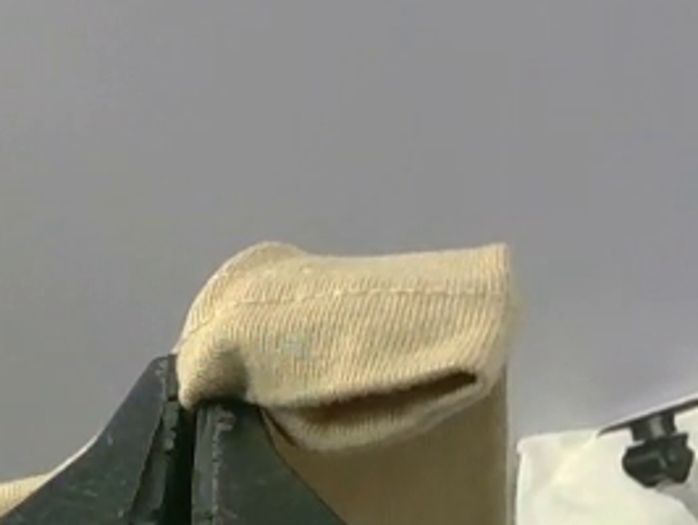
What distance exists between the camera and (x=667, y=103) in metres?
0.85

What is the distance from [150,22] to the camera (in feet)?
2.65

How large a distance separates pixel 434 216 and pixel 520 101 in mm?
120

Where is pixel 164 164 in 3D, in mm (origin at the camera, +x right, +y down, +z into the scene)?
(-158, -83, 861)

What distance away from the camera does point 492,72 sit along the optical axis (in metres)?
0.84

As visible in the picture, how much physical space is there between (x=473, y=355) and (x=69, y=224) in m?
0.80

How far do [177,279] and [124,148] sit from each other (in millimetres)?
129

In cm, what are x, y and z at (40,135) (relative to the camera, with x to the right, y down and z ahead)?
(-26.1, -10.7, 84.4)

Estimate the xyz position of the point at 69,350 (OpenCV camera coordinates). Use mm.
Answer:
(-261, 82, 938)

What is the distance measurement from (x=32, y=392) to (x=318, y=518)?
924 mm

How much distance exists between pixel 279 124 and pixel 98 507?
2.544 feet

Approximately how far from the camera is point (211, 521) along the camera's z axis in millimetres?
85

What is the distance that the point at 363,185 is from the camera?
0.88 metres

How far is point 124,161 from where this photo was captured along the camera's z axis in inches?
33.79

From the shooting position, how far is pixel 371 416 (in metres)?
0.13

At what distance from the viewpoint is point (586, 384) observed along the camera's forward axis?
971 mm

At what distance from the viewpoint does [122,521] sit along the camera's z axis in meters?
0.09

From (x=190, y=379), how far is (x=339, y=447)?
0.02 meters
